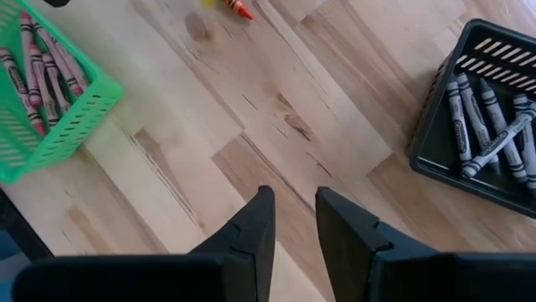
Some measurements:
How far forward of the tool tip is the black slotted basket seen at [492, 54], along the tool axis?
Approx. 0.12 m.
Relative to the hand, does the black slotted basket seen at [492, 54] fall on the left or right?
Right.
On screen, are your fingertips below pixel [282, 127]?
Yes.
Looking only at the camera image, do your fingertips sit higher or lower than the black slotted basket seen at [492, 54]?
Lower.
